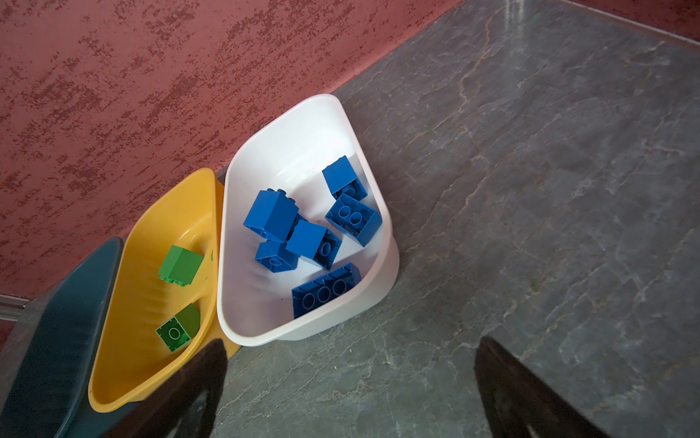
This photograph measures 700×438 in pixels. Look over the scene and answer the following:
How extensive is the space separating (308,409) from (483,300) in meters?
0.162

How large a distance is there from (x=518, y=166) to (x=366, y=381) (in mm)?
213

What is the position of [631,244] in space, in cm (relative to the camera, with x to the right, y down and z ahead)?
(18.6, 1.6, 17.1)

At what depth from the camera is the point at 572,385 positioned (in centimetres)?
15.6

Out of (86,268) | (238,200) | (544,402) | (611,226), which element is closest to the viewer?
(544,402)

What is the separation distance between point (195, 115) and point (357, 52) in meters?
0.287

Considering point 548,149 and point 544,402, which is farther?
point 548,149

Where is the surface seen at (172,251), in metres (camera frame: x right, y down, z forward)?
(-0.241, 0.041, 0.346)

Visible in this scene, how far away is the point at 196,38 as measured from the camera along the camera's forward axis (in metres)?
0.342

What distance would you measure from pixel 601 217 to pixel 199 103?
1.662ft

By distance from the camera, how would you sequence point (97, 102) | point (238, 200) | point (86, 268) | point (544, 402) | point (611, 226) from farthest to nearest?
point (86, 268) > point (97, 102) > point (238, 200) > point (611, 226) > point (544, 402)

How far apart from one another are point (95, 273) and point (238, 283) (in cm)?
33.1

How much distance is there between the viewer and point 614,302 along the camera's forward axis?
0.535ft

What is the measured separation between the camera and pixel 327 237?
0.827ft

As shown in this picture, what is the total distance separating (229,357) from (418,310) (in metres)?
0.191

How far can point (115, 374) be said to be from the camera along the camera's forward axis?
0.870 ft

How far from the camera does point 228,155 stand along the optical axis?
0.488 meters

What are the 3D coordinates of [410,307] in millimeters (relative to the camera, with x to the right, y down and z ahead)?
(50, 68, 215)

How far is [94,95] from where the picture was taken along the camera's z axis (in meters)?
0.357

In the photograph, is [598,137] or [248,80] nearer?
[598,137]

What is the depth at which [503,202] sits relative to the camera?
0.219 metres

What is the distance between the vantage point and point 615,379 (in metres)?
0.150

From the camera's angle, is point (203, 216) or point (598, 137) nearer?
point (598, 137)
